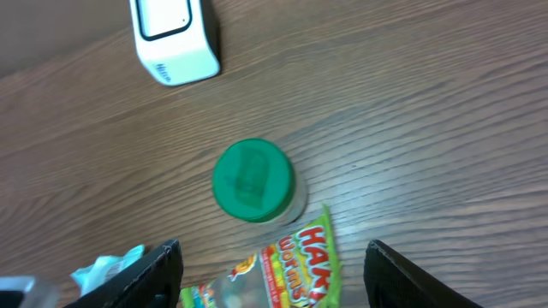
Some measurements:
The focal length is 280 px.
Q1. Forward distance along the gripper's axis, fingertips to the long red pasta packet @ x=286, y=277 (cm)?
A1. 8.5 cm.

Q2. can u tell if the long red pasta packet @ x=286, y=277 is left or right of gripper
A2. Right.

